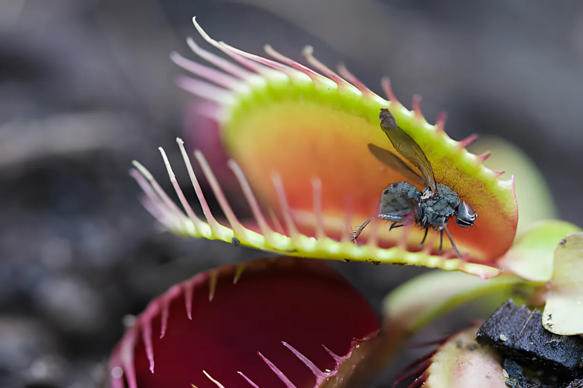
Operator: In this picture, how far from the camera is the pink trap tooth @ (198, 188)? (Unit: inches) Round it.
Robot: Maybe 2in.
Operator: Work out how far the black fly @ (409, 195) is from the camera's viewpoint. (Unit: inches) Round it.
Robot: It's roughly 2in from the lens.
Operator: From the pink trap tooth @ (198, 188), how far is the spot at (562, 322)? (Unit: inches) Round it.
Robot: Around 1in, point to point.
Operator: In this picture, how far from the camera is the spot at (239, 238)? (Unit: inches) Round it.
Robot: Approximately 2in.
Operator: camera distance: the spot at (562, 322) less than the spot at (20, 327)? Return a boolean.
Robot: True
Operator: Find the distance between the spot at (372, 106) and the camera. (Unit: inches) Round it.
Robot: 2in from the camera.
